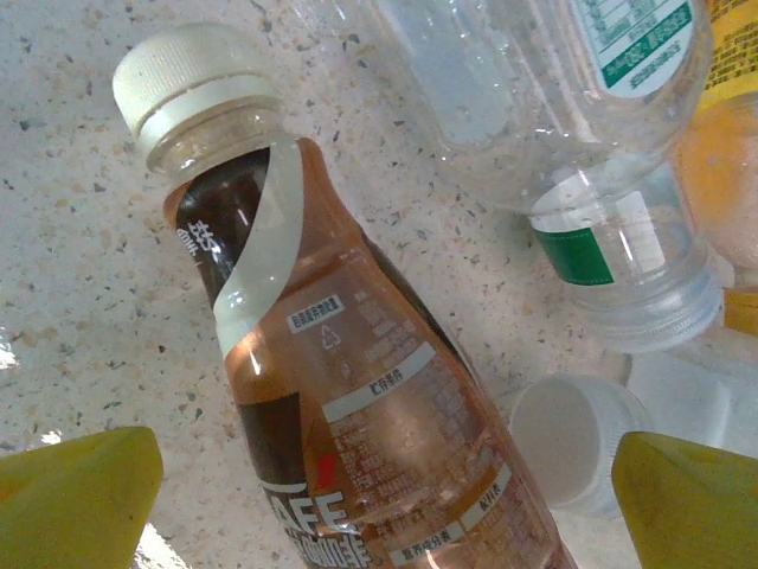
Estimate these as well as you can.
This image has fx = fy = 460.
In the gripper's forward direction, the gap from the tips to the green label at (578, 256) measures 0.050m.
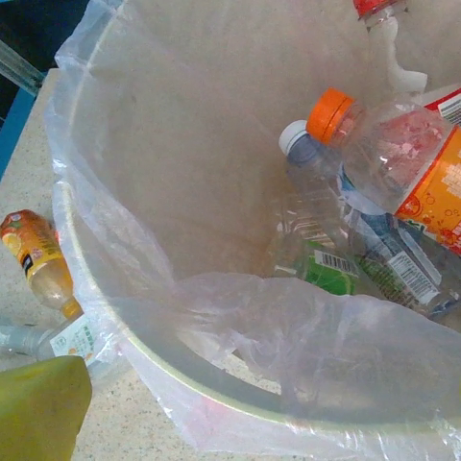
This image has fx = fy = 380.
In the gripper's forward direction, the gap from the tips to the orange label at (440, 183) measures 0.114m.
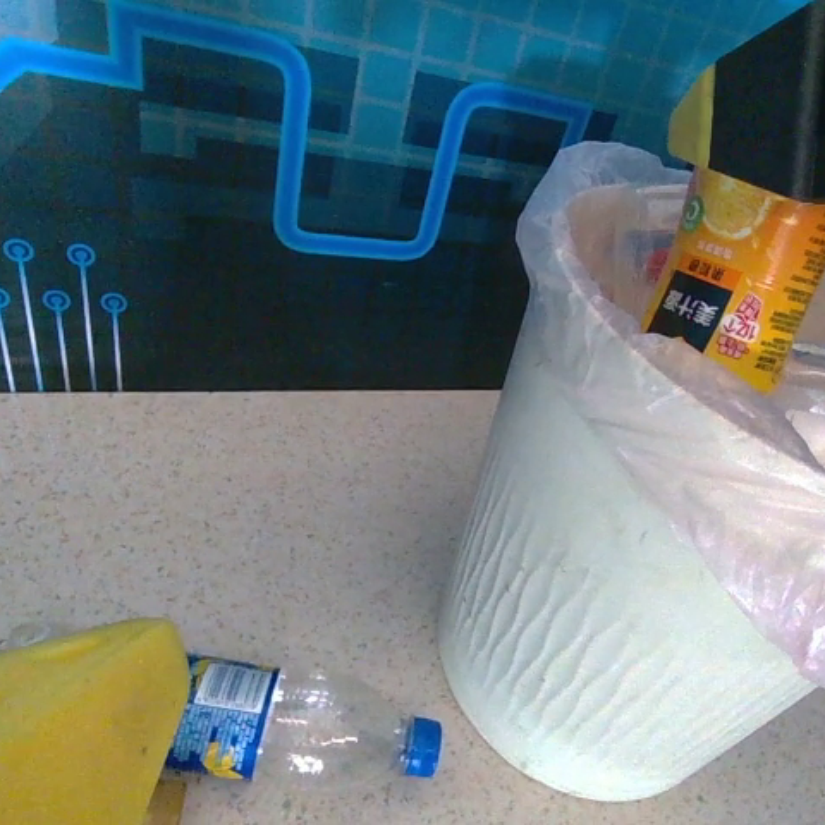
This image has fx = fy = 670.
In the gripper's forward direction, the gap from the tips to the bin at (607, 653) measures 0.157m.
